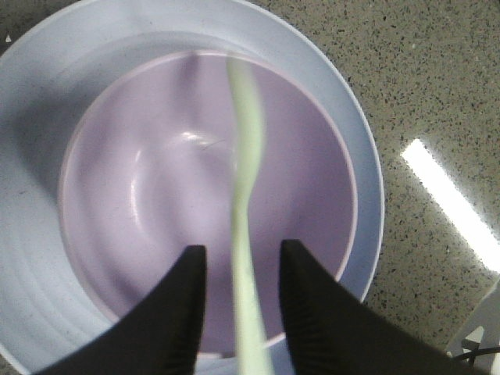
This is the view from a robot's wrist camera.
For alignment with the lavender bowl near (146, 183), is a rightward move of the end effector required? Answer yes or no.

no

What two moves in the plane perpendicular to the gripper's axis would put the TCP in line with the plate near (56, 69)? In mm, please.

left 90 mm, up 47 mm

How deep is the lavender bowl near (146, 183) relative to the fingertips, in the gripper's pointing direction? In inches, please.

3.6 in

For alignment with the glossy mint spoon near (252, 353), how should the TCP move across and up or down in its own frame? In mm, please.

right 5 mm, down 54 mm

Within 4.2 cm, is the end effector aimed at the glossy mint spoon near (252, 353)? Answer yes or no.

no

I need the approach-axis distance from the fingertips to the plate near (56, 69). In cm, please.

9.9 cm

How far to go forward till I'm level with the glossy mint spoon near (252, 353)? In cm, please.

1.9 cm

